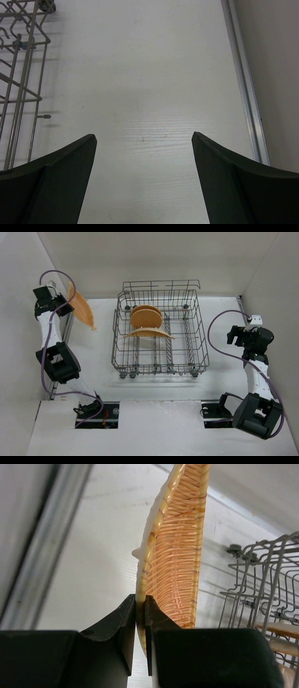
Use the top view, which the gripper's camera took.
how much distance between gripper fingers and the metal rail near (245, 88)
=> 28 centimetres
